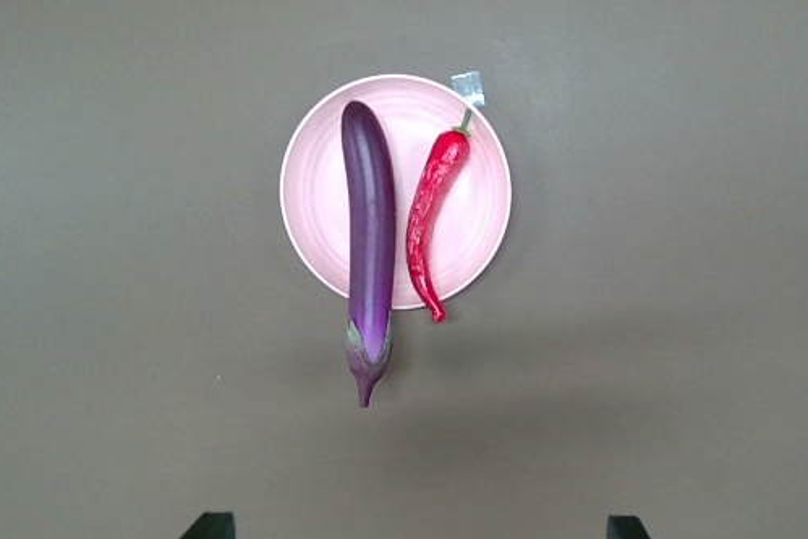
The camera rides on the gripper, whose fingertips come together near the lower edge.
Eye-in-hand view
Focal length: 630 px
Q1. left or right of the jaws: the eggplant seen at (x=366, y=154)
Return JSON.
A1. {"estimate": "left"}

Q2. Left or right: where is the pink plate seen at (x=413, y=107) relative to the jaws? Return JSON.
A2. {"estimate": "left"}

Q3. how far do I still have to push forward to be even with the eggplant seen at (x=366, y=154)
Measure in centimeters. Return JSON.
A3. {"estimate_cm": 35.5}

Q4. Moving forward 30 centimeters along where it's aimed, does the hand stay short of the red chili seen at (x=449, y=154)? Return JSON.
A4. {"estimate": true}

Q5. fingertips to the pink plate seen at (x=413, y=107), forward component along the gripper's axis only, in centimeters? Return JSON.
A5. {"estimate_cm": 38.9}

